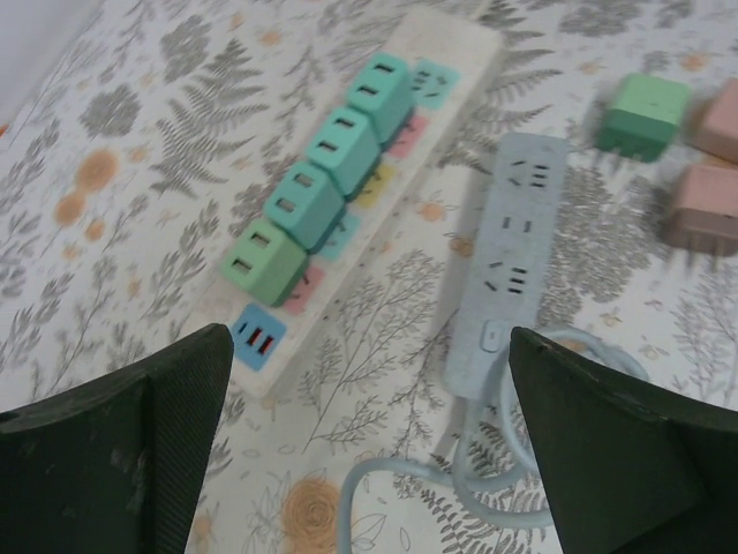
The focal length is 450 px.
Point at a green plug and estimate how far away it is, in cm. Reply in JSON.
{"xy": [641, 124], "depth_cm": 28.0}
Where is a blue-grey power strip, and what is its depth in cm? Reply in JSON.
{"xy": [503, 291], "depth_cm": 26.8}
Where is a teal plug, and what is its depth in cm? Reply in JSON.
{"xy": [306, 204], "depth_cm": 25.6}
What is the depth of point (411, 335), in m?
0.30
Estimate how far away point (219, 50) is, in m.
0.41
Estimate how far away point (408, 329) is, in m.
0.30
